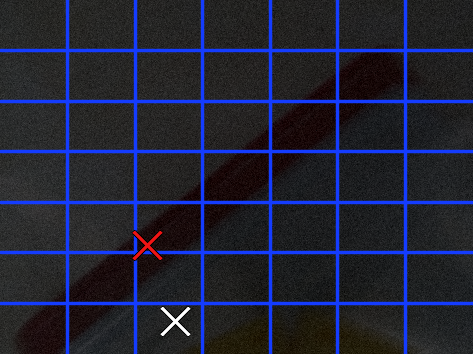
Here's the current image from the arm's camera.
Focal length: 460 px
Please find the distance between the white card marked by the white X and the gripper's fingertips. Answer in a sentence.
The white card marked by the white X sits 0.027 m from the gripper's fingertips.
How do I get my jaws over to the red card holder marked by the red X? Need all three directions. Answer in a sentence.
Along the gripper's own axes, the red card holder marked by the red X is offset from the fingertips by 0.032 m left, 0.010 m up and 0.017 m forward.
